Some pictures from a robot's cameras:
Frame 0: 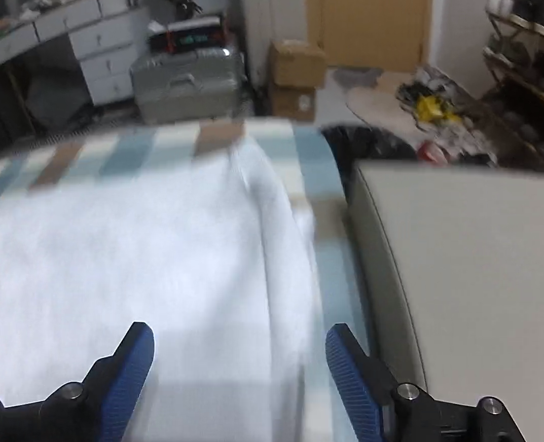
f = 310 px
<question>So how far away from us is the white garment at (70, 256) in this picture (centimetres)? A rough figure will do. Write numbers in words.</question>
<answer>twenty-three centimetres</answer>
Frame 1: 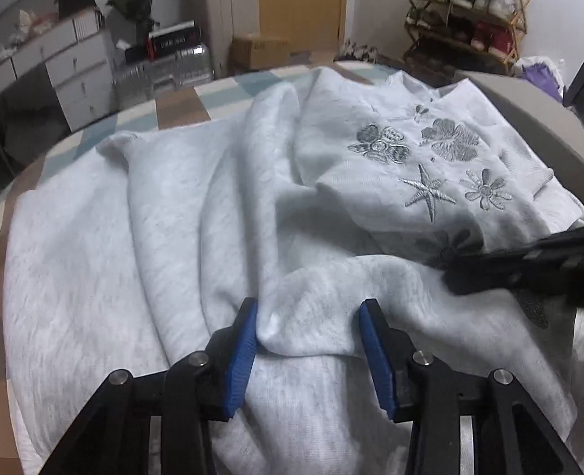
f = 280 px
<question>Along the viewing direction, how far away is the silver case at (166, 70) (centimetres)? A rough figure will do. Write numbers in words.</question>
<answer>one hundred six centimetres</answer>
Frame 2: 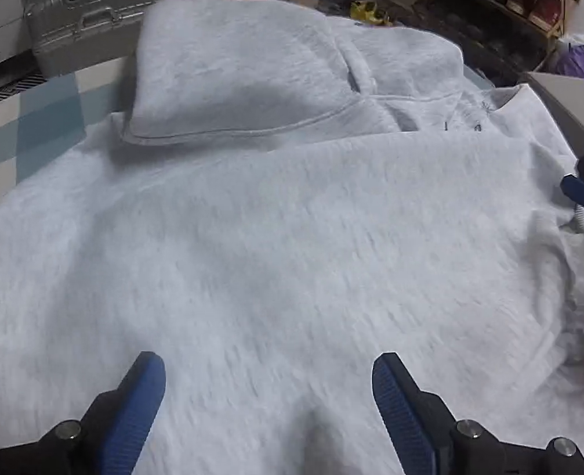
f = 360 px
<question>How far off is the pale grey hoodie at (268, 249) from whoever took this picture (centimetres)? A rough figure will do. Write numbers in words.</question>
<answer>sixteen centimetres</answer>
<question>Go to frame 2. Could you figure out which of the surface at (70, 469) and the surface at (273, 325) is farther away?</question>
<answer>the surface at (273, 325)</answer>
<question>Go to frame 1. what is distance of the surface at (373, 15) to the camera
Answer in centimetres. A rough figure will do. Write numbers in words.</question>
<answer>one hundred fifty-nine centimetres</answer>
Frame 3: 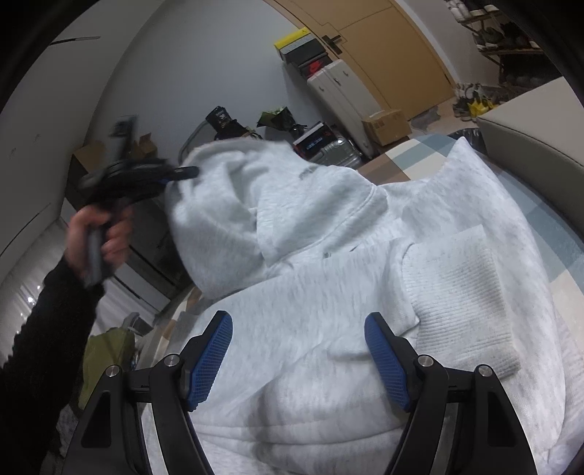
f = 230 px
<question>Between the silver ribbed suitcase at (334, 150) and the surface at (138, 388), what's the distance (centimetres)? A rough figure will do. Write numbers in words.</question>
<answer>one hundred forty centimetres</answer>
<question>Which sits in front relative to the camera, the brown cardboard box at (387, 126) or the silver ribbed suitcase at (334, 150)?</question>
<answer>the brown cardboard box</answer>
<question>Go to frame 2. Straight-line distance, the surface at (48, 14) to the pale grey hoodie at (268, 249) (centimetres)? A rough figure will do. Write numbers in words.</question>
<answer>one hundred thirty-eight centimetres</answer>
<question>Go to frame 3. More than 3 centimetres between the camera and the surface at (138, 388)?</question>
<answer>yes</answer>
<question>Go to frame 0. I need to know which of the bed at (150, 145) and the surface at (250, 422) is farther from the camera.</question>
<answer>the bed at (150, 145)</answer>
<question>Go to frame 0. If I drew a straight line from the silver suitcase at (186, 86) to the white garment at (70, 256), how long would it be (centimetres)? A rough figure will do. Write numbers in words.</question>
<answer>one hundred nineteen centimetres</answer>
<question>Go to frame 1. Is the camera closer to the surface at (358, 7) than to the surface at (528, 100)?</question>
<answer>no</answer>
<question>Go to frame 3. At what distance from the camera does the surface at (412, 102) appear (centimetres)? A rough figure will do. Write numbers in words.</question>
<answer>one hundred fifty-one centimetres</answer>
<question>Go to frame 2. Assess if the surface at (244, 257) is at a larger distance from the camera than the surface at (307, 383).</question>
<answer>yes</answer>
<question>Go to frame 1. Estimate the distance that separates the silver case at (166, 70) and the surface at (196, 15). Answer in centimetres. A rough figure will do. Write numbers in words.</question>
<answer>fifty-one centimetres</answer>
